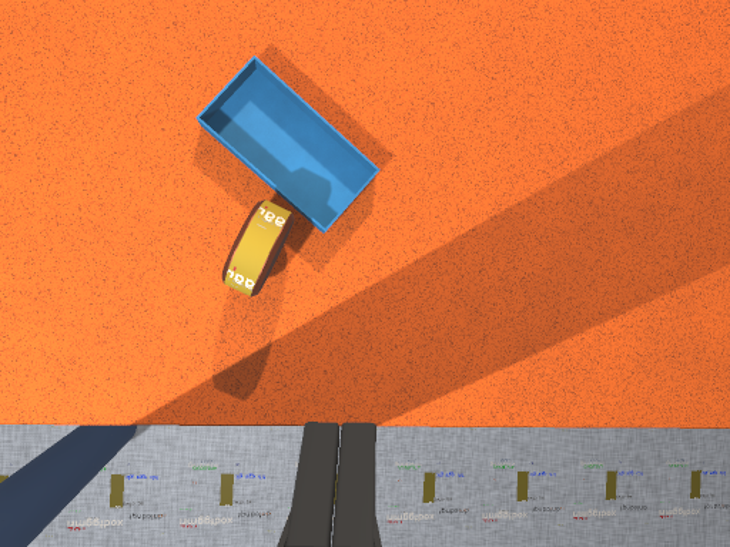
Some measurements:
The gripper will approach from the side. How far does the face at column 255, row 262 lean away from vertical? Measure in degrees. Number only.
72
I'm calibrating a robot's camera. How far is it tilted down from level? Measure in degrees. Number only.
82
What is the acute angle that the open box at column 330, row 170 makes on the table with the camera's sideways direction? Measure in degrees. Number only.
41
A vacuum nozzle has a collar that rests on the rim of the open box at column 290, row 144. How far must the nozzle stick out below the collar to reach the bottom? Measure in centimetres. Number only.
2.5
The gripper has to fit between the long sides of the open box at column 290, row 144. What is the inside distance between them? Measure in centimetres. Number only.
7.6
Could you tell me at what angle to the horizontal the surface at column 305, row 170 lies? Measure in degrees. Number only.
0
